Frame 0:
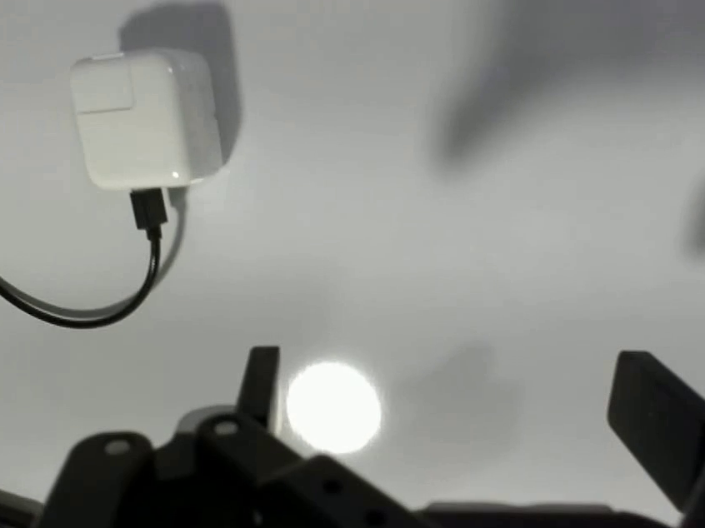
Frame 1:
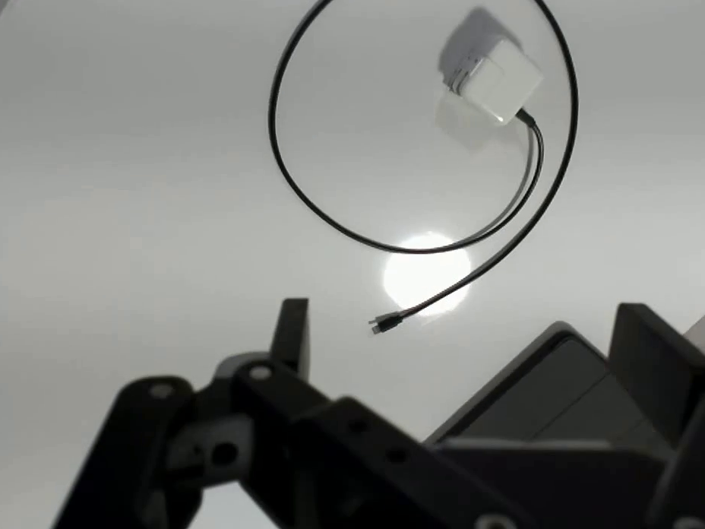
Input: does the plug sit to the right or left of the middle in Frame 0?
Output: Left.
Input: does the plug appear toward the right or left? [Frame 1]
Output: Right.
